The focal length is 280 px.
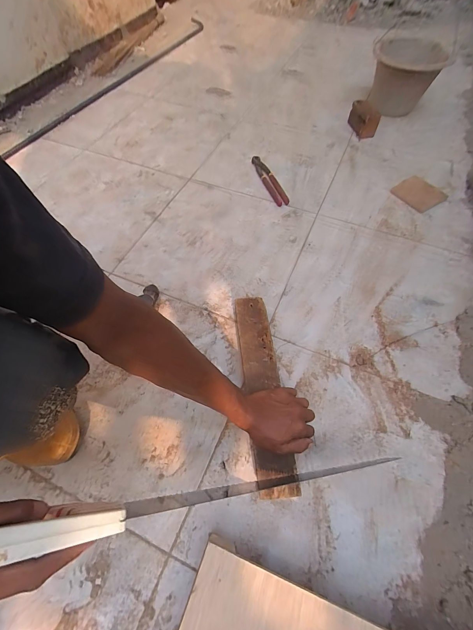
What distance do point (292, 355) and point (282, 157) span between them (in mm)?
681

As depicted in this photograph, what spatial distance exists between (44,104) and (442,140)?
1.486 meters

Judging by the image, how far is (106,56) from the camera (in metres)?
1.271

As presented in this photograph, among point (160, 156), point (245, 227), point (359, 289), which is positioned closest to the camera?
point (359, 289)

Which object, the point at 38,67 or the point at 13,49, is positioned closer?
the point at 13,49

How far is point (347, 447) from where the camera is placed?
47.8 cm

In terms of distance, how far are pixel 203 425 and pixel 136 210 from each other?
61.7cm

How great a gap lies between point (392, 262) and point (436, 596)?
619 mm

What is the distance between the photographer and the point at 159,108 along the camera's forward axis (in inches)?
43.94

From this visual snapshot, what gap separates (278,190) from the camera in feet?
2.700

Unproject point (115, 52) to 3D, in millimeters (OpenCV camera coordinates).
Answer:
(-567, -1222, 1298)

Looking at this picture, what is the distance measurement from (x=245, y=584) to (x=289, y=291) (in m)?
0.511

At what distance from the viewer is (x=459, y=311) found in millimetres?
614

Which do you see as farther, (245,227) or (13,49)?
(13,49)

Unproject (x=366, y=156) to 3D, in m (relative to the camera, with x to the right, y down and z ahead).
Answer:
(0.427, -0.522, 0.928)

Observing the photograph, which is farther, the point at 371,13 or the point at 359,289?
the point at 371,13

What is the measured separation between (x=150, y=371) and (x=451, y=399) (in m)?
0.546

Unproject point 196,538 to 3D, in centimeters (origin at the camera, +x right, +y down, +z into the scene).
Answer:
(-6.2, 33.9, 41.2)

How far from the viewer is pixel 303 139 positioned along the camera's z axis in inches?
40.12

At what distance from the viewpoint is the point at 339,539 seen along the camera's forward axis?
0.412 metres

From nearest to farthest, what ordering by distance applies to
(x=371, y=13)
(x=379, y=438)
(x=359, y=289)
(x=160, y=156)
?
1. (x=379, y=438)
2. (x=359, y=289)
3. (x=160, y=156)
4. (x=371, y=13)

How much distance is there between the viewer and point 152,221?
77.0 cm

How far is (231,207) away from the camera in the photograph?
80.3cm
